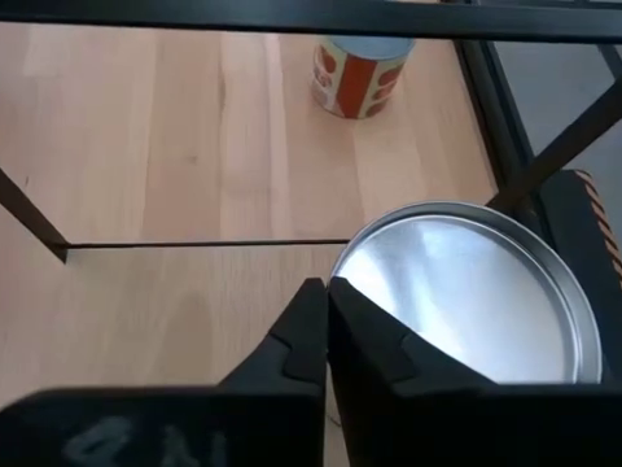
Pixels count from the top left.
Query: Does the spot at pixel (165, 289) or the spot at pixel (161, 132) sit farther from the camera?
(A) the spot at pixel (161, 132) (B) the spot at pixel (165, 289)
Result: (A)
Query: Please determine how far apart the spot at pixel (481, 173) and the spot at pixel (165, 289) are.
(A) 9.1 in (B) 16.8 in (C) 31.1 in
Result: (A)
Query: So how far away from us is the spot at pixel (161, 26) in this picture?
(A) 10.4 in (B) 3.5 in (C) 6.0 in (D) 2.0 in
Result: (B)
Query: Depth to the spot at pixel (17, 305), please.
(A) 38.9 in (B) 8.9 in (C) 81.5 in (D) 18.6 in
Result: (B)
